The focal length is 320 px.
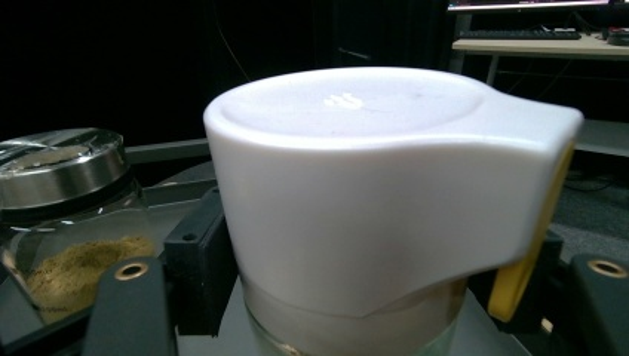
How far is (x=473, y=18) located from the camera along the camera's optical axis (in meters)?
1.602

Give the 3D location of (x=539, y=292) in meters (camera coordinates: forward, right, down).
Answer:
(0.072, 0.051, 0.026)

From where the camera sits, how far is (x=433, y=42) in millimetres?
1759

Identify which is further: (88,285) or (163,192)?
(163,192)

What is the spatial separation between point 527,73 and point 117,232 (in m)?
2.029

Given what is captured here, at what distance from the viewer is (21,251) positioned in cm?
13.0

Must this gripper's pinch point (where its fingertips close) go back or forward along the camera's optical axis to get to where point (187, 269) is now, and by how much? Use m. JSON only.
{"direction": "back", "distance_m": 0.043}

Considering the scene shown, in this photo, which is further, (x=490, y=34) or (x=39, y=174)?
(x=490, y=34)

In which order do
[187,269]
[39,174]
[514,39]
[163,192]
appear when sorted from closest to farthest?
[187,269] → [39,174] → [163,192] → [514,39]

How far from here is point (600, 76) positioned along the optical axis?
154.3cm

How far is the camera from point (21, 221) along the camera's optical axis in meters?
0.124

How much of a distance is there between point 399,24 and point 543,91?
2.755 ft

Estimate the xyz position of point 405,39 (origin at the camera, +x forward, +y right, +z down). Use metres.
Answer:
(1.824, 0.521, -0.786)

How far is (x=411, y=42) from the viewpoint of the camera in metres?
1.816

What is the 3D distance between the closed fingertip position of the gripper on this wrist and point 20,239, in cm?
12.8

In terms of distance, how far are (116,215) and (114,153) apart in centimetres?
2.8

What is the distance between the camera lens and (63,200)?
126 millimetres

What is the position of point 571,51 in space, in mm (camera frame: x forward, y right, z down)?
(1114, 897, -440)

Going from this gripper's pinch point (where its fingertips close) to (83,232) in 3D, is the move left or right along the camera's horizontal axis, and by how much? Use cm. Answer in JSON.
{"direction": "left", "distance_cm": 10.6}

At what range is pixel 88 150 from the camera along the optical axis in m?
0.136

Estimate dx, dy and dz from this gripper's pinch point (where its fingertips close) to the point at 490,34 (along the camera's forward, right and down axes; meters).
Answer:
(1.256, 0.745, -0.617)

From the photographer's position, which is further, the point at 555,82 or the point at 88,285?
the point at 555,82

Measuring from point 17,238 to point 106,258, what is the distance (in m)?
0.032

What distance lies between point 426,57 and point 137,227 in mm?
1939

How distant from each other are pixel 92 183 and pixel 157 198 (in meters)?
0.170

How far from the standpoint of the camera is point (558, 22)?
1.363 m

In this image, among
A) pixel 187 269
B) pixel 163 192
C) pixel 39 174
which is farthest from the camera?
pixel 163 192
